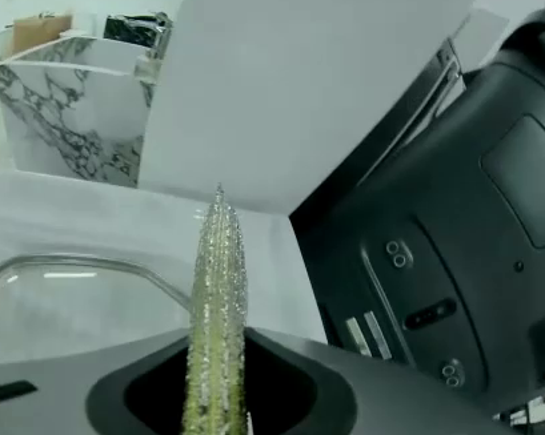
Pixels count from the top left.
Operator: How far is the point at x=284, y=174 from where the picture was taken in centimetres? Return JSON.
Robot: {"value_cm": 27.4}
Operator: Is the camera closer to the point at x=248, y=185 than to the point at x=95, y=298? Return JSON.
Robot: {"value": false}
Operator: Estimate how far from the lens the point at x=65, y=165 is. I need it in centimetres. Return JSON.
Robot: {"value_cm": 39.1}
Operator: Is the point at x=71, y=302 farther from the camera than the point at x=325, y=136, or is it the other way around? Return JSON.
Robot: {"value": "point at x=325, y=136"}
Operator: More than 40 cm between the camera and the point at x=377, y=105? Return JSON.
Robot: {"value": false}
